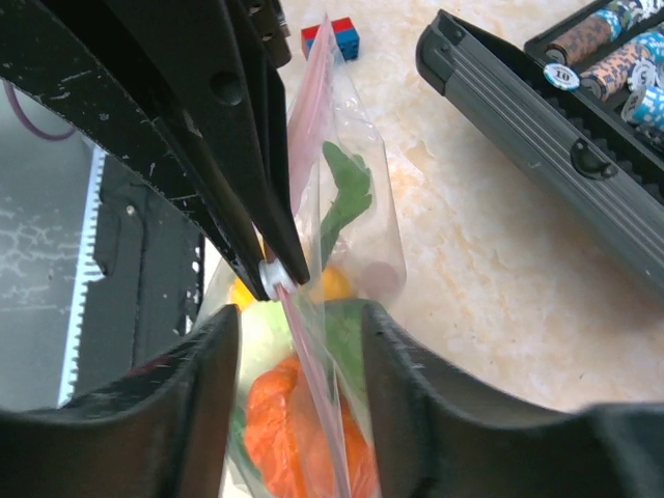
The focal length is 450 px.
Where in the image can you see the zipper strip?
(312,104)

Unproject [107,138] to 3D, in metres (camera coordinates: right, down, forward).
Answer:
(-0.057, -0.028, 0.110)

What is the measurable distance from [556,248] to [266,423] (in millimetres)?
388

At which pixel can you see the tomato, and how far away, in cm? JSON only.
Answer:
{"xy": [287, 414], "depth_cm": 20.9}

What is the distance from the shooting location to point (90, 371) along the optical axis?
414 mm

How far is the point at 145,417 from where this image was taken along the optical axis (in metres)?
0.062

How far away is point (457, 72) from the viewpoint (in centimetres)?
35.3

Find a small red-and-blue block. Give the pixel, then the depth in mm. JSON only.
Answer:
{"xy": [349, 43], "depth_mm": 546}

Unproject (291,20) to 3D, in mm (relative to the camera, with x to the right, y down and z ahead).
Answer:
(-55, -306, 597)

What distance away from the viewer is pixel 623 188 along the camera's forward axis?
0.301m

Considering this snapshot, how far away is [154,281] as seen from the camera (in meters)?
0.452

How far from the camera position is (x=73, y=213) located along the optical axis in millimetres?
477

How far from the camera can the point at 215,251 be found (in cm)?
47.0

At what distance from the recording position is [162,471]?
0.065 meters

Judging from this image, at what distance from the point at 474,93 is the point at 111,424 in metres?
0.353

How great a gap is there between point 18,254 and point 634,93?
67.4 centimetres

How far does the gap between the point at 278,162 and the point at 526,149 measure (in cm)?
23.9

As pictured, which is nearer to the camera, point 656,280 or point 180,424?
point 180,424

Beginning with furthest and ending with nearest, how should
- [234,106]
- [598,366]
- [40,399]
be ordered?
[598,366]
[40,399]
[234,106]

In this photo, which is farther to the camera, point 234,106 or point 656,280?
point 656,280
